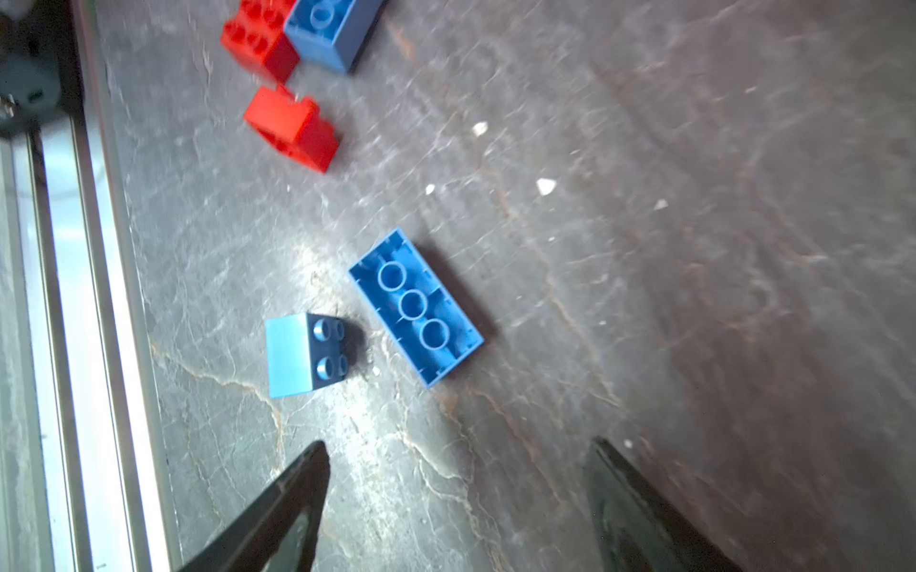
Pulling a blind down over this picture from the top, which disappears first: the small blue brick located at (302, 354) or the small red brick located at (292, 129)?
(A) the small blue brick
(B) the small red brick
B
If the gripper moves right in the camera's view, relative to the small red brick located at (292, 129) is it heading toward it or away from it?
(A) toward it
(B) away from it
B
